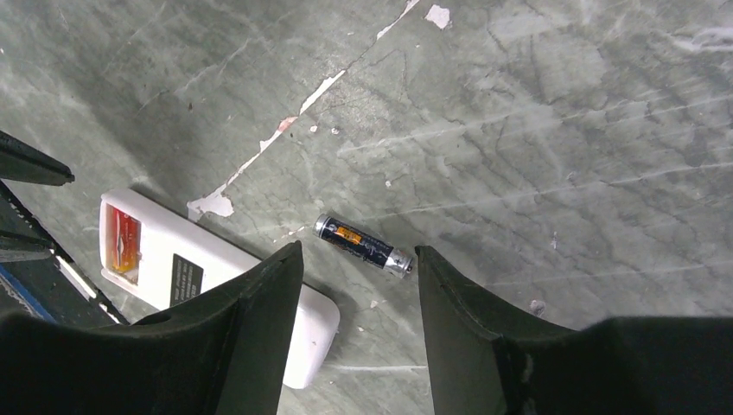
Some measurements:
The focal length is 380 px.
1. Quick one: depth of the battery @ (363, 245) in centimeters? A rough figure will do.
15
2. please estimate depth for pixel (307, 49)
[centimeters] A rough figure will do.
14
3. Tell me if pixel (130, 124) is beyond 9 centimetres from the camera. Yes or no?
yes
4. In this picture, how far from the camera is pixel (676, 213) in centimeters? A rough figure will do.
12
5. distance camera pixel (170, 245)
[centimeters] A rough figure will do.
17
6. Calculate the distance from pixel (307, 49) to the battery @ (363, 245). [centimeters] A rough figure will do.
8
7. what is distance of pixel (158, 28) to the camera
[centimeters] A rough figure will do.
15
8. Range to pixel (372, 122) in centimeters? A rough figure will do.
14
